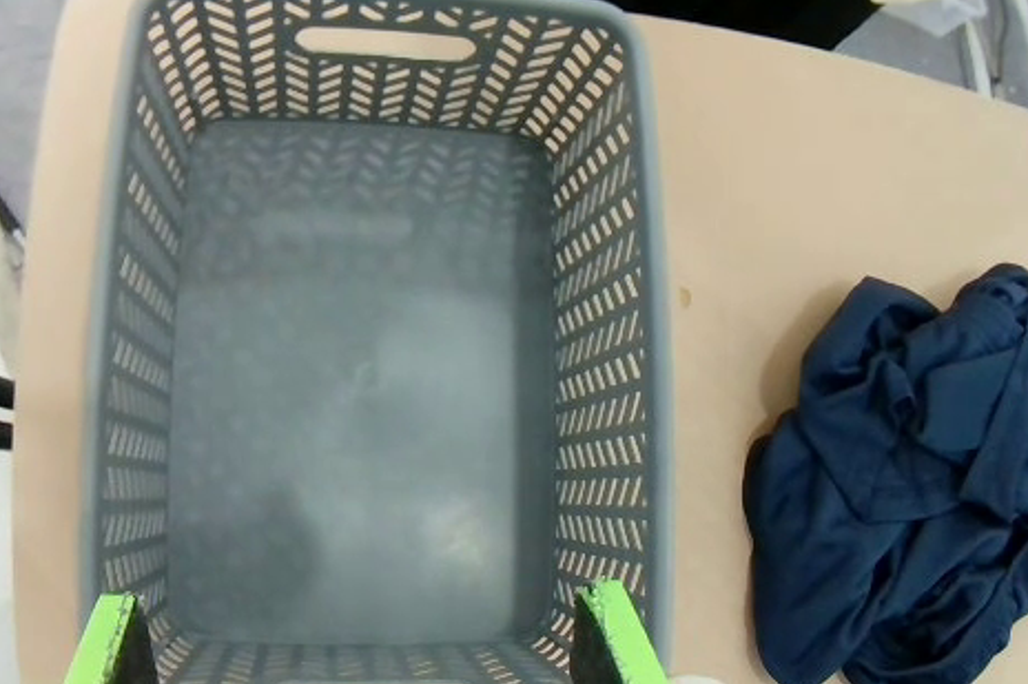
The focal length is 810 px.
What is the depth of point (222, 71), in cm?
37.8
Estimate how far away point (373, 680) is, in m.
0.333
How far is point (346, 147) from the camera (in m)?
0.430
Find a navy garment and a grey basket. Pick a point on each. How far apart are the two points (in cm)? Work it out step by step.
Navy garment: pixel (929, 483), depth ~ 40.7 cm
Grey basket: pixel (377, 421), depth ~ 41.5 cm
Offset across the image ~ 32.7 cm
Depth offset = 41.5 - 40.7 = 0.8 cm
Distance = sqrt(offset across the image**2 + depth offset**2) = sqrt(32.7**2 + 0.8**2) = 32.7 cm
